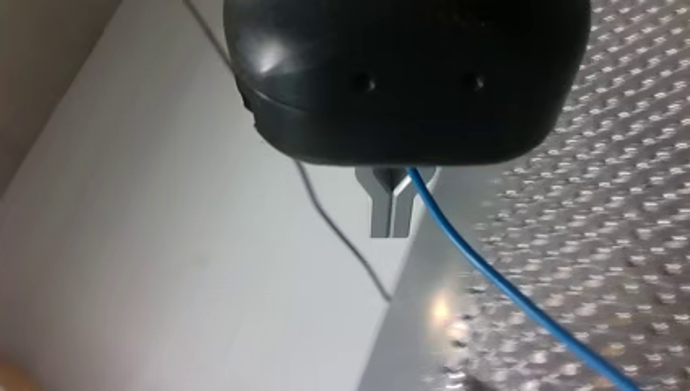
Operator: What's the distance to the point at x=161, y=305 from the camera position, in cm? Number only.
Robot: 139.1
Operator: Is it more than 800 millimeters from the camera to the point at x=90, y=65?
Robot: Yes.
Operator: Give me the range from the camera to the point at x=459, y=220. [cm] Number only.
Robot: 38.6
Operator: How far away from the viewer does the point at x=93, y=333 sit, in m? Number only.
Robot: 1.455
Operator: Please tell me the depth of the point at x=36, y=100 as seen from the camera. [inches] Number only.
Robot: 79.3
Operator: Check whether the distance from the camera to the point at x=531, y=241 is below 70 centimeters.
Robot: Yes.
